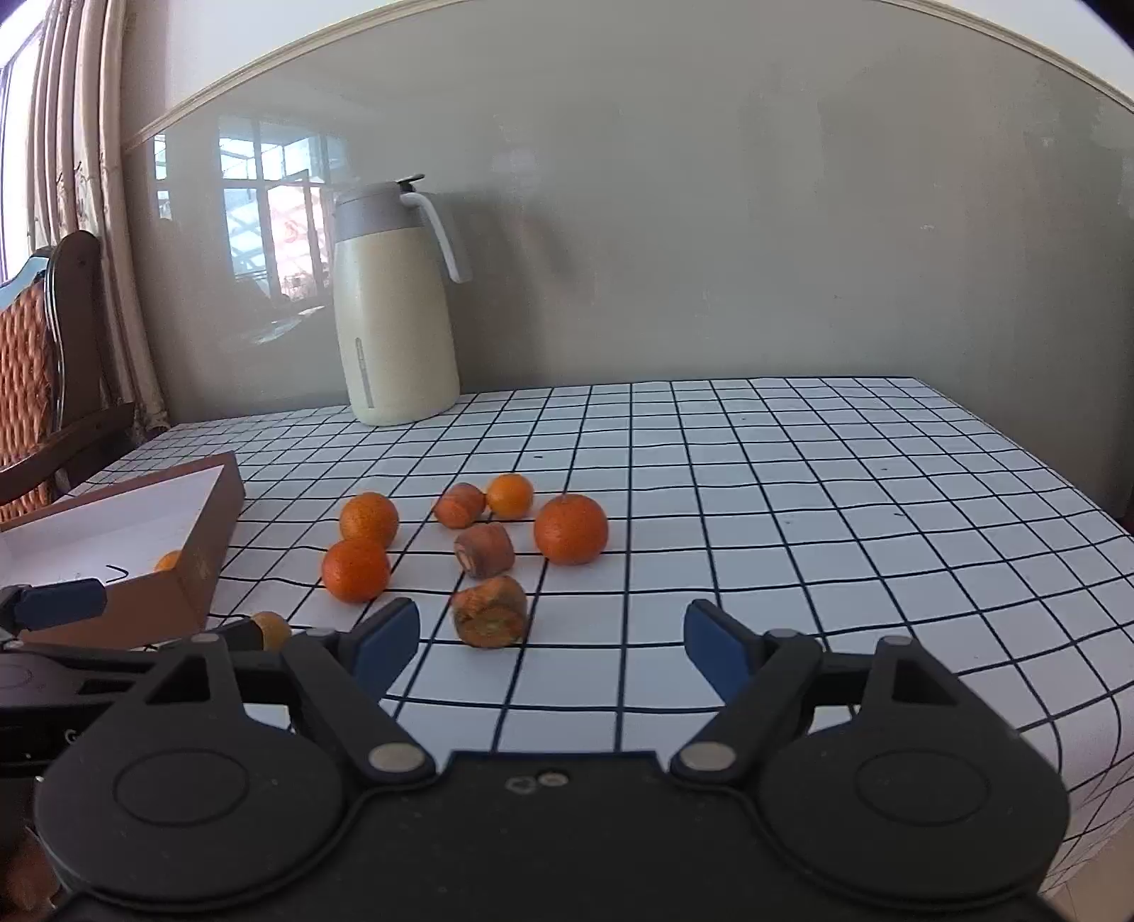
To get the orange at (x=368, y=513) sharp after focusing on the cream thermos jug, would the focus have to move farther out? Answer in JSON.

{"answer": "no"}

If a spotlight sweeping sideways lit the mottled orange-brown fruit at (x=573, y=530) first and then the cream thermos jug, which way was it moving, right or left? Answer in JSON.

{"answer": "left"}

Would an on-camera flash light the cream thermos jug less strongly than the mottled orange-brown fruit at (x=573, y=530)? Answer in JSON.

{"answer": "yes"}

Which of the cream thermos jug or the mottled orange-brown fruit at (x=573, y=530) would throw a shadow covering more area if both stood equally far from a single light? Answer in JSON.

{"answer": "the cream thermos jug"}

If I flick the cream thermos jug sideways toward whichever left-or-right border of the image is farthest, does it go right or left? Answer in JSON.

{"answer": "right"}

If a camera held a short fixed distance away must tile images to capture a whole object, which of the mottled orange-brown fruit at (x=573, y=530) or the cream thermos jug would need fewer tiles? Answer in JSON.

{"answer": "the mottled orange-brown fruit"}

